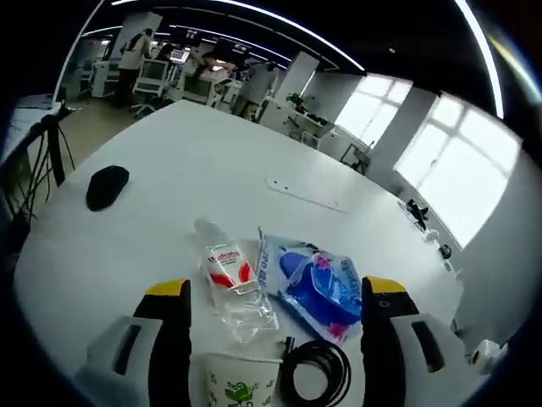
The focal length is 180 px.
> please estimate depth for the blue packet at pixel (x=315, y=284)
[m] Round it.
0.2m.
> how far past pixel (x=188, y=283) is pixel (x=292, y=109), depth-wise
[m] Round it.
2.8m.
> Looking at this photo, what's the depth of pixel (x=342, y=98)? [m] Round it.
4.2m.
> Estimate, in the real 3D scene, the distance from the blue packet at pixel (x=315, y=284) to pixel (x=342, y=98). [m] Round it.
5.3m.
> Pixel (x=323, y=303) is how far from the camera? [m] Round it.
0.2m.
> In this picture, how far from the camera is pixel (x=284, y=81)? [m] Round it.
4.7m.
